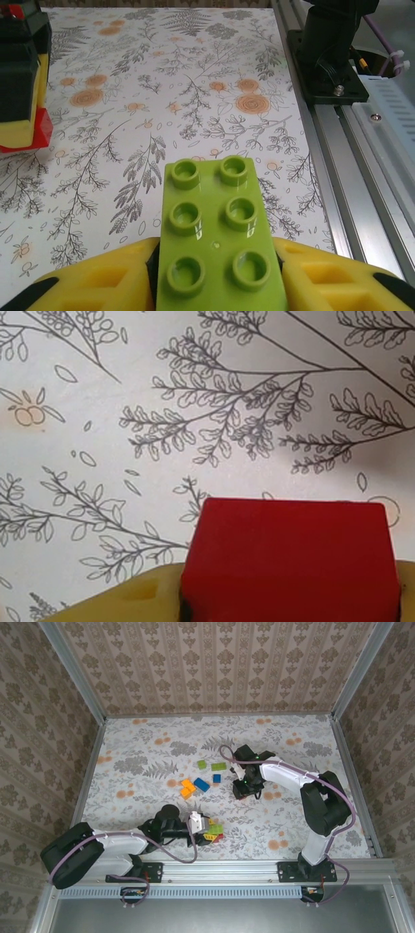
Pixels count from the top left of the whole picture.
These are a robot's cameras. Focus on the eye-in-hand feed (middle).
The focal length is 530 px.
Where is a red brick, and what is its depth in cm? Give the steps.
Pixel: (288, 568)
Endpoints: (183, 607), (399, 607)
Size in the image = 399 − 183 = 216 px
Real size ≈ 3.2 cm
Depth = focal length × real size / size in the image = 530 × 3.2 / 216 = 7.9 cm
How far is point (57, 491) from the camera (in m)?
0.146
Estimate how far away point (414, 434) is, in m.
0.123
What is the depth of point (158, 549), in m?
0.146
